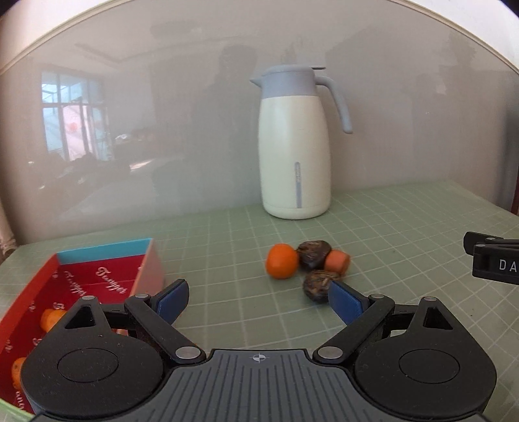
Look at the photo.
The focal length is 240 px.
### Is the orange fruit at pixel (x=282, y=263) over 1 inch across?
Yes.

### On the screen, to get to the orange fruit at pixel (x=282, y=263), which vertical direction does the cream thermos jug at pixel (x=292, y=130) need to take?
Down.

### Which horizontal direction does the orange fruit at pixel (x=282, y=263) take toward the box at pixel (x=114, y=271) in this image, right or left?
Left.

### The location of the cream thermos jug at pixel (x=292, y=130): how do I move the box at pixel (x=114, y=271) there, using the camera's left/right, up/down and forward/back? Answer in inches. Roughly is fine.
Right: 10 inches, up: 8 inches and forward: 3 inches.

